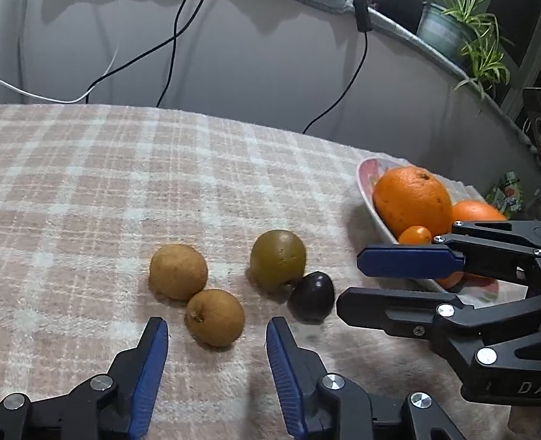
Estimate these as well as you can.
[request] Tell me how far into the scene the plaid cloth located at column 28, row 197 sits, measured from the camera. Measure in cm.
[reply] It's about 14.5 centimetres away.
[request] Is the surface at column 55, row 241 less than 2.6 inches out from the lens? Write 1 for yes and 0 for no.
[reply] 0
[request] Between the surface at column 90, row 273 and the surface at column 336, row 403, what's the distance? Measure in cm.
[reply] It comes to 12.8 centimetres.
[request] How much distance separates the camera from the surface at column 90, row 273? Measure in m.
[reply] The surface at column 90, row 273 sits about 0.131 metres away.
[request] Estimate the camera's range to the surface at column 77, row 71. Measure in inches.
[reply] Close to 13.4 inches.
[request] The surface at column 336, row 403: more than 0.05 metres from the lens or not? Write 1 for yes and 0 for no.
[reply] 1
